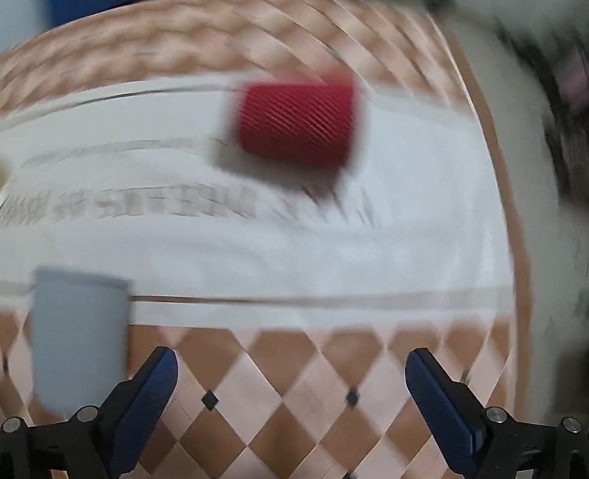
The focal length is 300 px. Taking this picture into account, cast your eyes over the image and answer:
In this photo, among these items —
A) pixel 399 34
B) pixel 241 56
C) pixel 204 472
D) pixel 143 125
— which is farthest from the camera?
pixel 399 34

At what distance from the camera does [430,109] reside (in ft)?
1.024

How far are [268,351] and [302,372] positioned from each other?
0.103ft

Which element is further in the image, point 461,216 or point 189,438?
point 461,216

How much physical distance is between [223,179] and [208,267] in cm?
7.7

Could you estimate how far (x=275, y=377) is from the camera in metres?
0.216

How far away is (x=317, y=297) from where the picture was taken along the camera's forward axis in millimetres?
237

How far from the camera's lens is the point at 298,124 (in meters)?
0.216

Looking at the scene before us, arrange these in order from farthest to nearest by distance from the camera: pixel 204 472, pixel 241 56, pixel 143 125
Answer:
pixel 241 56 > pixel 143 125 > pixel 204 472

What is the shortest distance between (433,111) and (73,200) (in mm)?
397

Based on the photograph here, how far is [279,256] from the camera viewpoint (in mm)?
242

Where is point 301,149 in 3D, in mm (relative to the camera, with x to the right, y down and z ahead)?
(6, -74, 241)

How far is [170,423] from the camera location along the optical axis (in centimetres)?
19.3

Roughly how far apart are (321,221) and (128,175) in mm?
180

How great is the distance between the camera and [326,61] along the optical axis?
0.309m

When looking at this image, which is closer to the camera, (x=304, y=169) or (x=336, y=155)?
(x=336, y=155)

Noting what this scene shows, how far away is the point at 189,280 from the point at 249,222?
6.7 cm

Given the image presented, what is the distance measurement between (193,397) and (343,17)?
0.482 meters

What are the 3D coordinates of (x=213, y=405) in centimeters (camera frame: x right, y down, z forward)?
(-6.2, 12.7, 20.3)

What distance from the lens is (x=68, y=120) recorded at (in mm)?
253

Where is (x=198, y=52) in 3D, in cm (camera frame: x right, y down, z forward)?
(-11.0, -22.1, 29.3)

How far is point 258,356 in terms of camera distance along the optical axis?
21.9 cm

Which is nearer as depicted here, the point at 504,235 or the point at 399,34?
the point at 504,235
